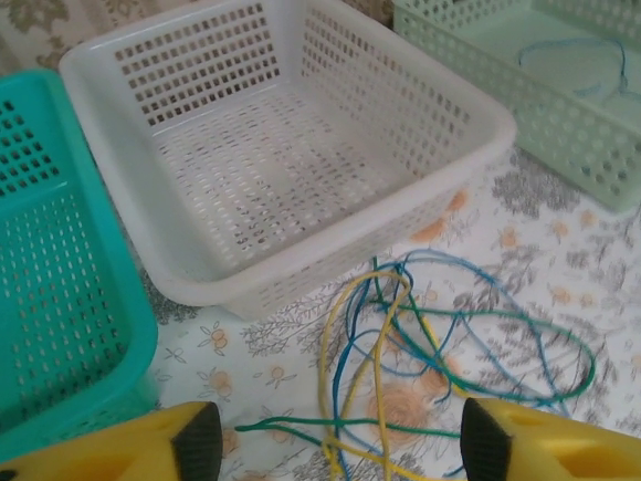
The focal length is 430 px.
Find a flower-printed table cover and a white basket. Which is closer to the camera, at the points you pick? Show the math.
Flower-printed table cover: at (588, 269), depth ≈ 34.5 cm
White basket: at (274, 138), depth ≈ 46.2 cm
Comparison: 34.5 < 46.2
Closer to the camera: flower-printed table cover
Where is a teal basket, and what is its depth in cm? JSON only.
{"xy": [67, 327], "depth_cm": 34.3}
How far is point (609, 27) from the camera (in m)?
0.524
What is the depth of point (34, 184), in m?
0.428
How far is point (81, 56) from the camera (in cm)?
40.2
